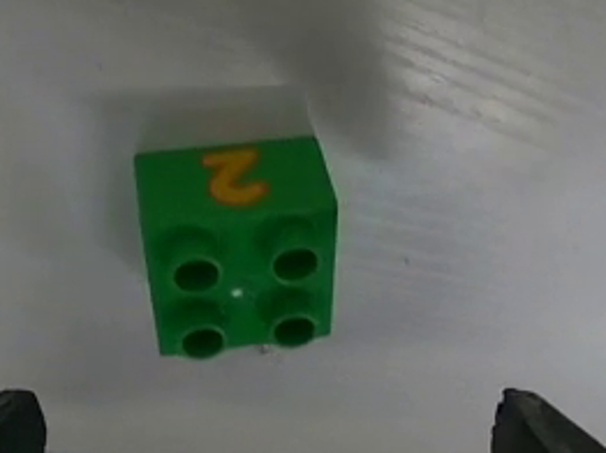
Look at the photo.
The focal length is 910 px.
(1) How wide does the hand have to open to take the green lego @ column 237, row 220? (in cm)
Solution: It measures about 3.1 cm.
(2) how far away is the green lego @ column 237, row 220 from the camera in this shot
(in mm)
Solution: It's roughly 144 mm from the lens.
